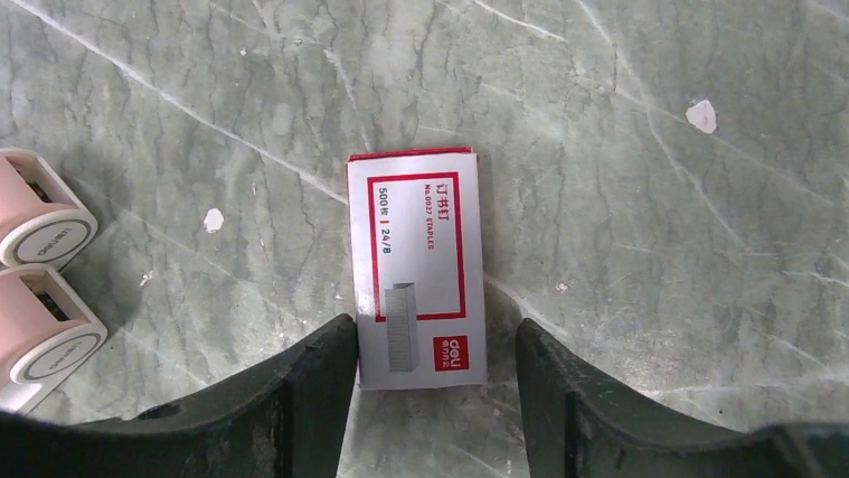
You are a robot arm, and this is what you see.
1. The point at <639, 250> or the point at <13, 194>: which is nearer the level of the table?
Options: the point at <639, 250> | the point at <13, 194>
the point at <639, 250>
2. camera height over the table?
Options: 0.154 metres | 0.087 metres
0.154 metres
